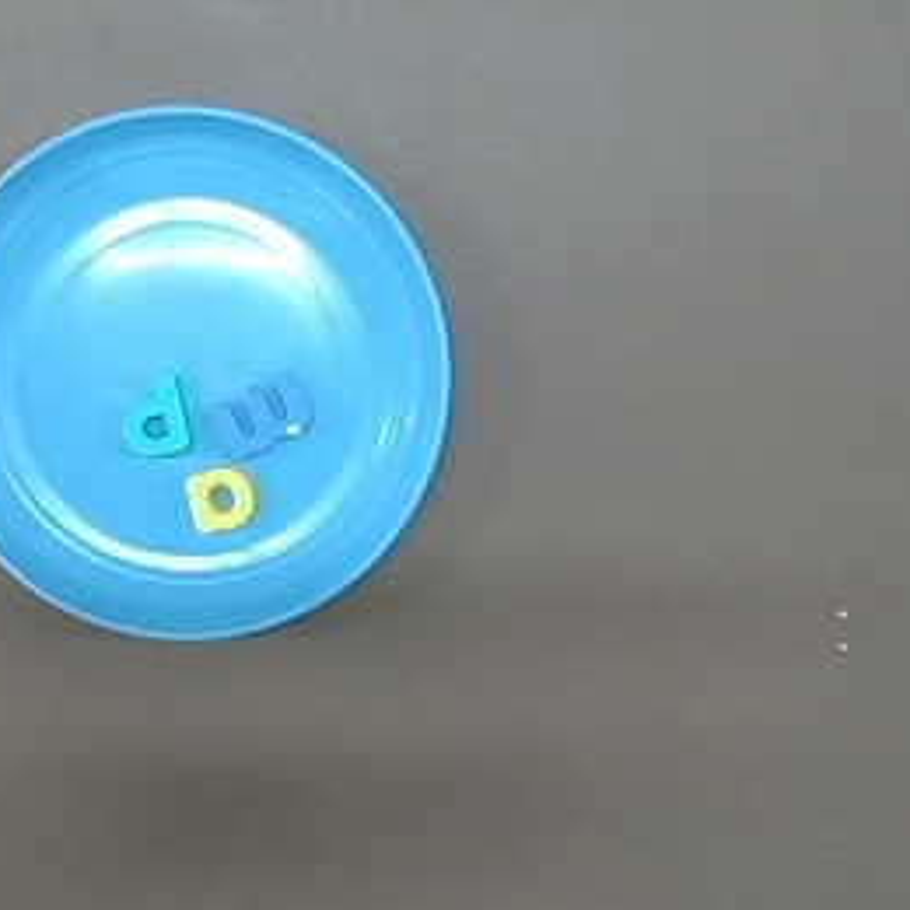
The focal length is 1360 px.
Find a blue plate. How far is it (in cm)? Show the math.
Pixel: (61, 281)
Opposite edges: (183, 106), (183, 638)
Size in pixels = 638 − 106 = 532 px
Physical size ≈ 19.7 cm
Depth = focal length × physical size / size in pixels = 1360 × 19.7 / 532 = 50.4 cm
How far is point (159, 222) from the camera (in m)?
0.509
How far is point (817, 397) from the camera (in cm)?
52.8
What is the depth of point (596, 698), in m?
0.550
